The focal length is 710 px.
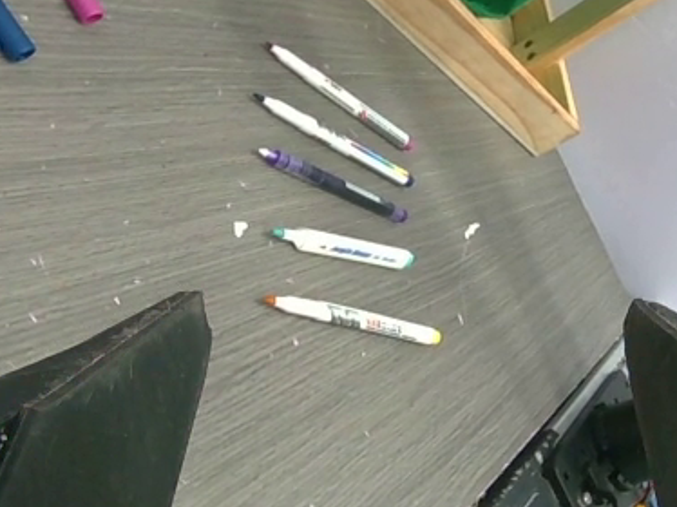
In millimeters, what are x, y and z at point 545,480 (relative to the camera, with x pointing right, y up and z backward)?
(142, -155, -475)

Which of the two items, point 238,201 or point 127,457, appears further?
point 238,201

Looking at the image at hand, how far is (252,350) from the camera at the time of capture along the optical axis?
337 millimetres

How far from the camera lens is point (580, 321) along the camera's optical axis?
628mm

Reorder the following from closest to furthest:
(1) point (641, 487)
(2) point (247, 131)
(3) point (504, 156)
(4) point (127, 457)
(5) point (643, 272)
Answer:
(4) point (127, 457), (2) point (247, 131), (1) point (641, 487), (3) point (504, 156), (5) point (643, 272)

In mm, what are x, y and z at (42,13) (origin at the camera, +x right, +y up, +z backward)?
(-130, 106, -326)

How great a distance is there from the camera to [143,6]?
376mm

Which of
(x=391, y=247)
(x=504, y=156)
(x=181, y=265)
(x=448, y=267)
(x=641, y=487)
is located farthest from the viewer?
(x=504, y=156)

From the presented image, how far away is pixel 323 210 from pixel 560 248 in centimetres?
33.1

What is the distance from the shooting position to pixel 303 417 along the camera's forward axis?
1.124 ft

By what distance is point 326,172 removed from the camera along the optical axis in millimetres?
419

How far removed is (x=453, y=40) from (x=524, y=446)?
0.33 metres

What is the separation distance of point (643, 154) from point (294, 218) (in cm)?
54.5

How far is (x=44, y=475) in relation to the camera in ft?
0.30

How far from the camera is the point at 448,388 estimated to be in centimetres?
43.7

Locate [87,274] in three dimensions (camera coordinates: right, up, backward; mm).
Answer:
(-97, -8, -292)

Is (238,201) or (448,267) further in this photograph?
(448,267)

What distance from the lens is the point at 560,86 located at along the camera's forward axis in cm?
70.4

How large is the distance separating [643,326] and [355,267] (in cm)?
29.1

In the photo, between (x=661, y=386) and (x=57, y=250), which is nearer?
(x=661, y=386)

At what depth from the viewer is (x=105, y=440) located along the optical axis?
0.11 meters

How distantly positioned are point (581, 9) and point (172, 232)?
0.56m

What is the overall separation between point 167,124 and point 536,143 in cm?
44.2
